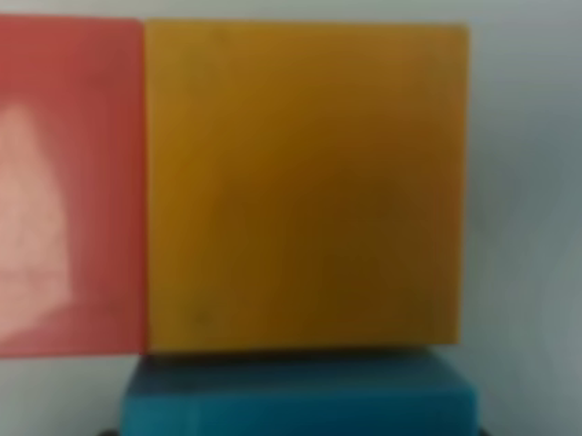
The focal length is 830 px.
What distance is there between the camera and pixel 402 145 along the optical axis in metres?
0.101

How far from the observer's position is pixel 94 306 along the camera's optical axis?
0.318 feet

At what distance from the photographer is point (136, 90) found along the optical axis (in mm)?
97

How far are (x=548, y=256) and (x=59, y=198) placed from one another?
91 millimetres

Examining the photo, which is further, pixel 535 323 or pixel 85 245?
pixel 535 323

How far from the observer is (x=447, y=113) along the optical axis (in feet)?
0.333

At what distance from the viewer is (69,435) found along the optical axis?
0.451 ft

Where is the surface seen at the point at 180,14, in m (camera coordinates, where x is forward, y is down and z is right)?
(0.137, -0.033, -0.018)

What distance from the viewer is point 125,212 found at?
3.83 inches

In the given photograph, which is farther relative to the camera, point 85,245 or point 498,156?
point 498,156

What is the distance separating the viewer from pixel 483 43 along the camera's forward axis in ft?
0.481

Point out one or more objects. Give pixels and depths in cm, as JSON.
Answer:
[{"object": "orange cube", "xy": [304, 182], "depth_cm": 9.9}]

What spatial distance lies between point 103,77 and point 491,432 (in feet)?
0.317

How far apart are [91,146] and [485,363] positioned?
86 mm

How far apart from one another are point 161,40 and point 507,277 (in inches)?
3.20

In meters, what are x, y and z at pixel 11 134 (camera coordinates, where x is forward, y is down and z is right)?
(0.096, -0.010, -0.032)

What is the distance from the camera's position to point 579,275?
15.2cm
